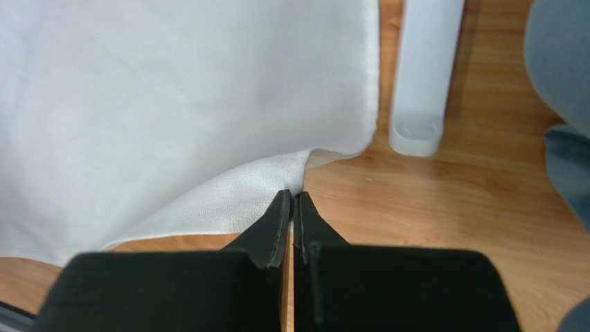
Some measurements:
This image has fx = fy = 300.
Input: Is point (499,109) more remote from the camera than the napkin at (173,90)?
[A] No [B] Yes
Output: A
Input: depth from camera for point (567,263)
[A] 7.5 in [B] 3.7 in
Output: A
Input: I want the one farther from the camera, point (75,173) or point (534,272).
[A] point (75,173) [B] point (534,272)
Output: A
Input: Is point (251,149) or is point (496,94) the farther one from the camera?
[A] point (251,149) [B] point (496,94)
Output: A
